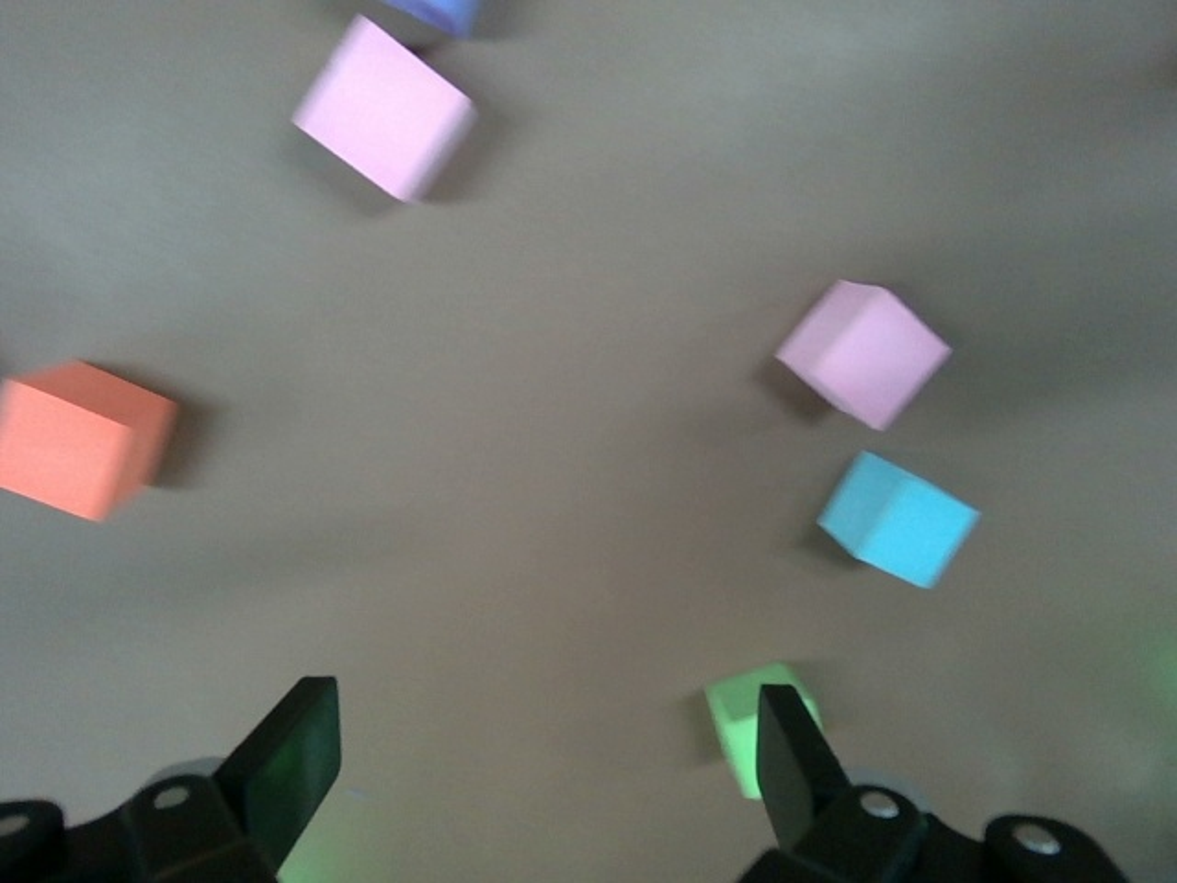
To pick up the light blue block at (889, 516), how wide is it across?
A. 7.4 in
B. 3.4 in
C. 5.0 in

B. 3.4 in

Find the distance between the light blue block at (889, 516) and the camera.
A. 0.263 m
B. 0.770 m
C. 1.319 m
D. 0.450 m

D. 0.450 m

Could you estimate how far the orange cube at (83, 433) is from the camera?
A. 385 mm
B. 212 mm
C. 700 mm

A. 385 mm

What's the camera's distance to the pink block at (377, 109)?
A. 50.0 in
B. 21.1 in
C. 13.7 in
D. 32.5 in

C. 13.7 in

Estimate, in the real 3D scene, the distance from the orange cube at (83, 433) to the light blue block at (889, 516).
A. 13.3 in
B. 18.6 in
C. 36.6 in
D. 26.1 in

B. 18.6 in

